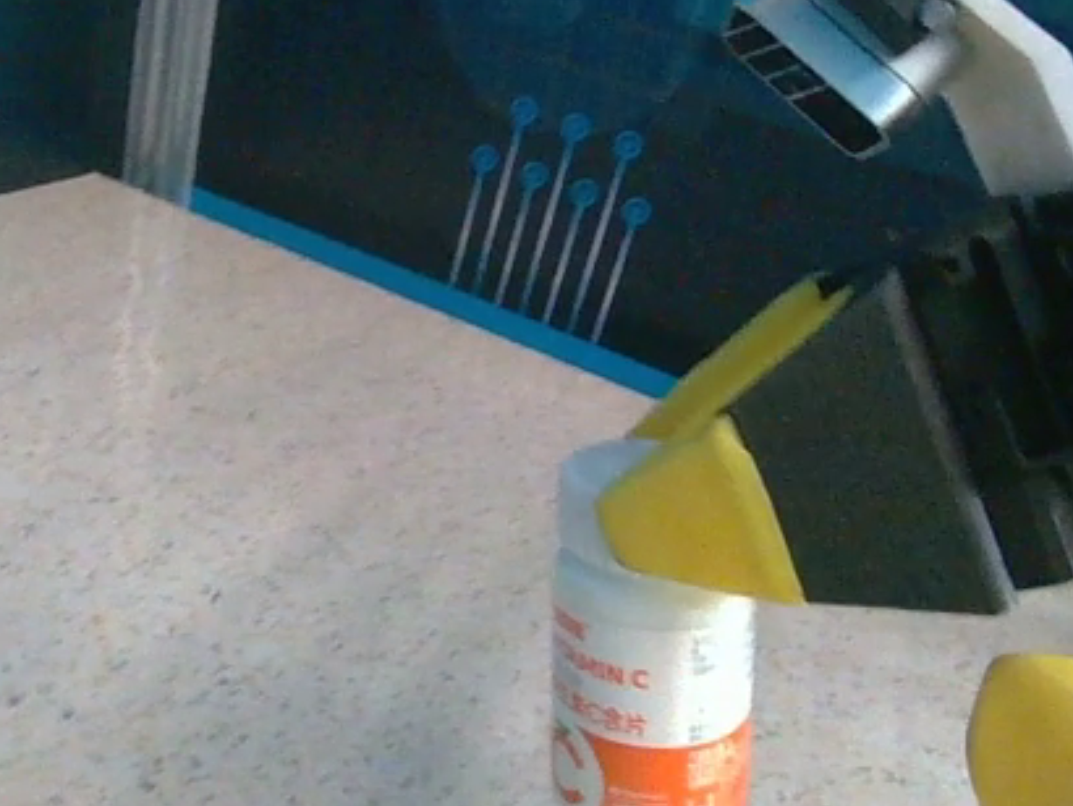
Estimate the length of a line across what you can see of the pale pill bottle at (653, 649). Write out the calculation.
Real span ≈ 4.1 cm
Endpoints: (552, 648), (751, 651)
Span in pixels = √((751 - 552)² + (651 - 648)²) = 199 px
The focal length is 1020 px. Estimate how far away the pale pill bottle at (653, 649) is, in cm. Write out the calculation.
Distance = focal length · real span / span in pixels = 1020 · 4.1 / 199 = 21.0 cm
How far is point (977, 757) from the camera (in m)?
0.092
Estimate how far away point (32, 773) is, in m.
0.296
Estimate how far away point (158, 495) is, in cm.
42.8
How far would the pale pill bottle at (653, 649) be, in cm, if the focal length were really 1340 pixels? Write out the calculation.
Distance = focal length · real span / span in pixels = 1340 · 4.1 / 199 = 27.6 cm
